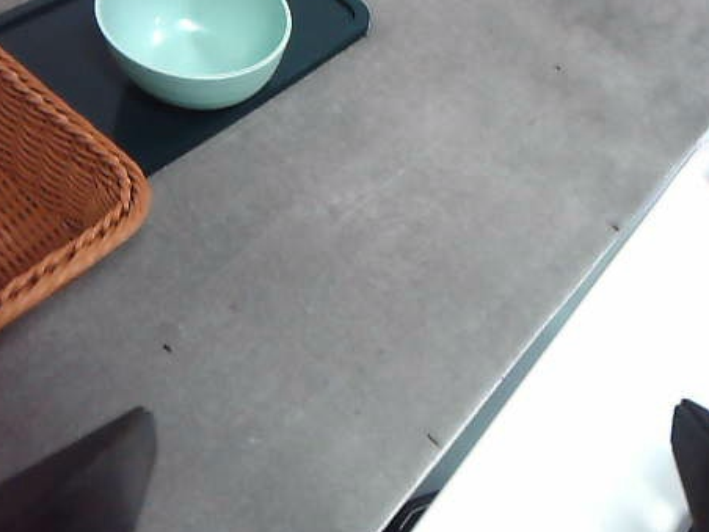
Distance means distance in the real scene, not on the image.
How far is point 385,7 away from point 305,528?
41.8 cm

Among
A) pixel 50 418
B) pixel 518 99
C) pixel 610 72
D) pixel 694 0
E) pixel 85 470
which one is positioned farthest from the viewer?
pixel 694 0

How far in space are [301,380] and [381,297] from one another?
0.075 m

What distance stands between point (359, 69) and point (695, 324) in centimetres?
30.9

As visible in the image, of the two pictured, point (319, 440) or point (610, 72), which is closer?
point (319, 440)

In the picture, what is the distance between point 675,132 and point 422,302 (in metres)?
0.288

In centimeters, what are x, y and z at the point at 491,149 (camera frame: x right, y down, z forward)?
(10.3, -8.8, 52.9)

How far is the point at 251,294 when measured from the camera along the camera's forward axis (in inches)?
17.16

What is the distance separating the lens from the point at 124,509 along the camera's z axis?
0.377 feet

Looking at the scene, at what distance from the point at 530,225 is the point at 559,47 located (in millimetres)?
200

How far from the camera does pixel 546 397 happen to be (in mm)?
430

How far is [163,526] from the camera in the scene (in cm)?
36.4

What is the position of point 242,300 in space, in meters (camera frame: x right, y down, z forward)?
(-0.067, 0.021, 0.433)

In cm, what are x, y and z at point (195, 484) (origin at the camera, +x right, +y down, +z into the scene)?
(-8.1, 11.1, 37.6)

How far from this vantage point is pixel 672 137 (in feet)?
1.866

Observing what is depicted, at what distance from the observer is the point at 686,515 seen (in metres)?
0.401

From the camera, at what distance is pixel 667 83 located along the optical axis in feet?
1.978

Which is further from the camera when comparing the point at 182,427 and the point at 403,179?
the point at 403,179

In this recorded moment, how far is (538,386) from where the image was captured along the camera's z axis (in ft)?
1.422

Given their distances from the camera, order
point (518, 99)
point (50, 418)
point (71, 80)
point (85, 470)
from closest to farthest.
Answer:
1. point (85, 470)
2. point (50, 418)
3. point (71, 80)
4. point (518, 99)

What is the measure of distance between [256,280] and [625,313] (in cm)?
24.5

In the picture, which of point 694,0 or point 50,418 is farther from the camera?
point 694,0

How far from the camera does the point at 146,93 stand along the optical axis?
0.501 meters
